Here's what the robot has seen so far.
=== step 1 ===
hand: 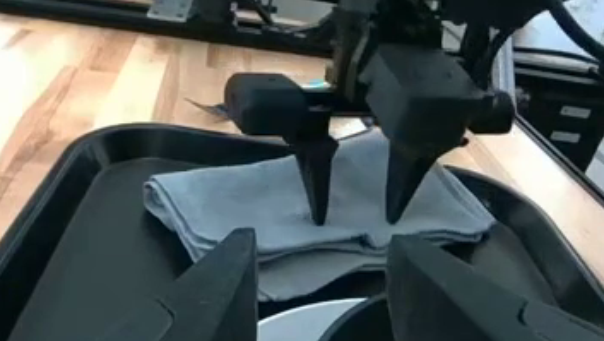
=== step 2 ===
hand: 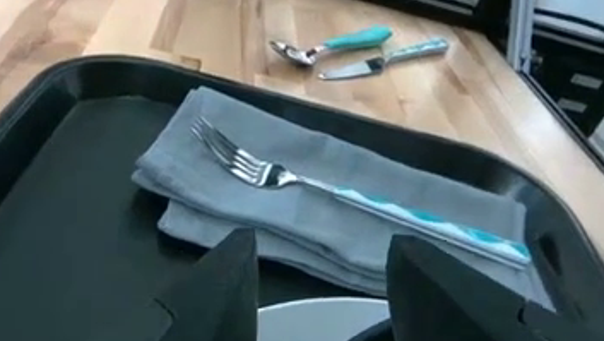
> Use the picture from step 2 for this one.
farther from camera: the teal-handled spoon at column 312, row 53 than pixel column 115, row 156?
yes
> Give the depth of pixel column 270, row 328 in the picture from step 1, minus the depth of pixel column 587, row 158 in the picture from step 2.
-0.245 m
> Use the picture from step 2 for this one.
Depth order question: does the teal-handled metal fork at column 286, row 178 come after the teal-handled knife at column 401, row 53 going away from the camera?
no
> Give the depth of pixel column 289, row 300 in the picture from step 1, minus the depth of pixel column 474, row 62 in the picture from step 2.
-0.335 m
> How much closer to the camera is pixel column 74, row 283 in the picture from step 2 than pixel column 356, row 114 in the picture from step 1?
0.118 m
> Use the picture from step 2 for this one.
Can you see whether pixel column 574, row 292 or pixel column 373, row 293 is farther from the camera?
pixel column 574, row 292
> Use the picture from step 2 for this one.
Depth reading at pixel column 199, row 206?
0.292 m
